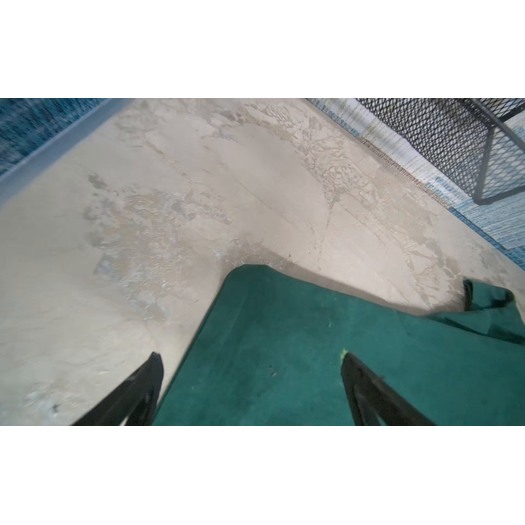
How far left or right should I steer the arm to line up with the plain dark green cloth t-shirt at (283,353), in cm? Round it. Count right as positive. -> 3
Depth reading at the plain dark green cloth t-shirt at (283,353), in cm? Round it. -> 17
